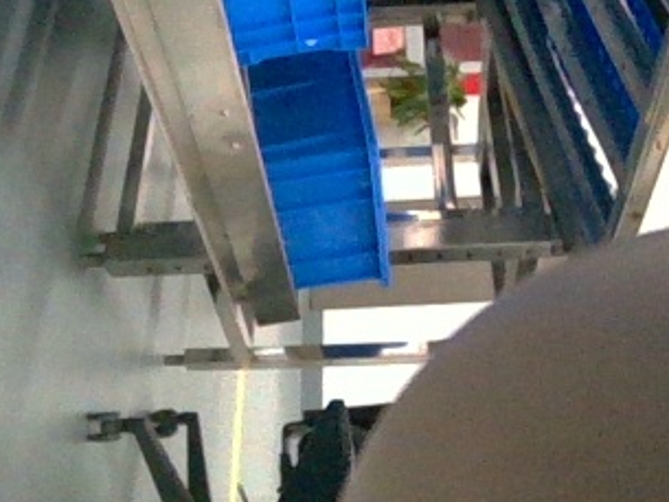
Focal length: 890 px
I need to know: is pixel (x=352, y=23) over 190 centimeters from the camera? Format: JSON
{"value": false}
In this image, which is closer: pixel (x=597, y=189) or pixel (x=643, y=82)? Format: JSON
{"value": "pixel (x=643, y=82)"}
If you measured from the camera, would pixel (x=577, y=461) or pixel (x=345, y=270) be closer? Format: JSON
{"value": "pixel (x=577, y=461)"}
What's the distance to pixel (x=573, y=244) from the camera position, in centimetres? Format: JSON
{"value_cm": 151}
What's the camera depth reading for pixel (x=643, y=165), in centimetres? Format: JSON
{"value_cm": 114}
